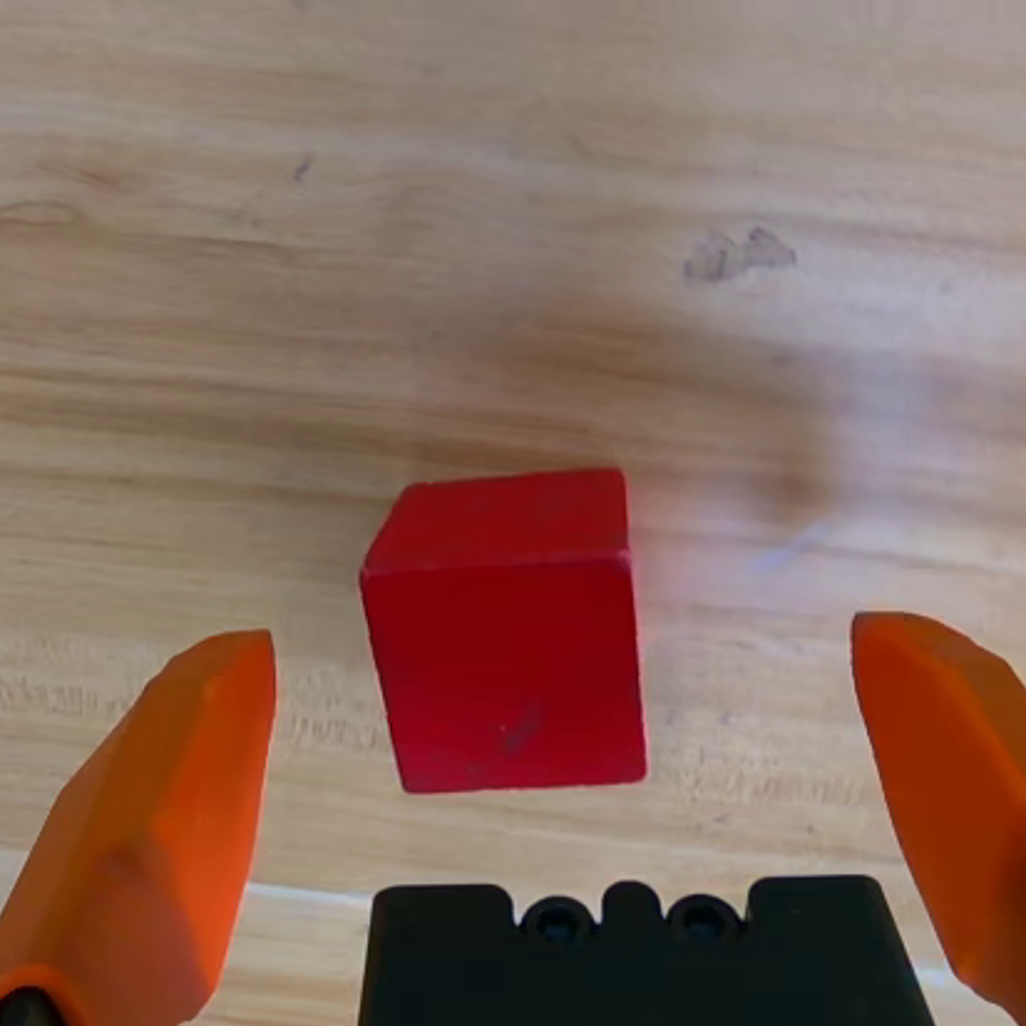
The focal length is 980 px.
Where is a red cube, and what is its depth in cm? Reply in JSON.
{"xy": [508, 629], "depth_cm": 14.4}
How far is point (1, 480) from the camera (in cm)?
18.6
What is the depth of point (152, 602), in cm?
19.5
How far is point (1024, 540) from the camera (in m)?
0.173
